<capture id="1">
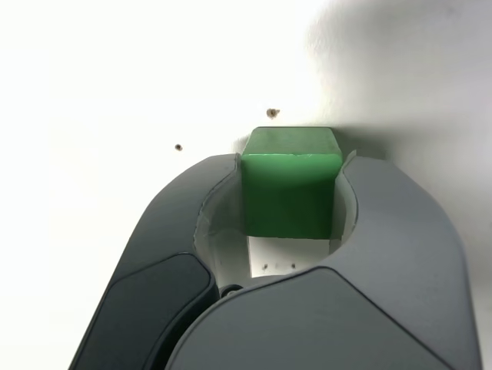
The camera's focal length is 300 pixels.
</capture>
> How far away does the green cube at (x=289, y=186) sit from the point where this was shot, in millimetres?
116
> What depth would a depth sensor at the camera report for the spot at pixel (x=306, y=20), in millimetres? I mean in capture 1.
134
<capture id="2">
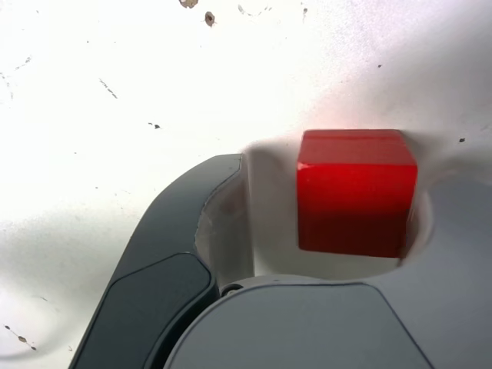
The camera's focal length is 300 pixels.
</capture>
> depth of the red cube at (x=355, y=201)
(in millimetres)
105
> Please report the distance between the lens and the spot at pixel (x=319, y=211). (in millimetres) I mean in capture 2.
111
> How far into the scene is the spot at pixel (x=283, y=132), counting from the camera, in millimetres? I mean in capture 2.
144
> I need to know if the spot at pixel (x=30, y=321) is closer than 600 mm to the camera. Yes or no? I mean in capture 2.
Yes.
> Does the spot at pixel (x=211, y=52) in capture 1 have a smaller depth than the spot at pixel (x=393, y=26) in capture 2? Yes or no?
No.
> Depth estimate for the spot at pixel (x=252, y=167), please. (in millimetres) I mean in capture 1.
116
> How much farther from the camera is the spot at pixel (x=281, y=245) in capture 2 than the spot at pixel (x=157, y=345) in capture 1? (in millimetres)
119
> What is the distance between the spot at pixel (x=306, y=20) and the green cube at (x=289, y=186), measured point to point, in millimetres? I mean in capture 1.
77
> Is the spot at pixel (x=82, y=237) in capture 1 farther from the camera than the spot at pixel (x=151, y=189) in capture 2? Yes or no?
Yes.
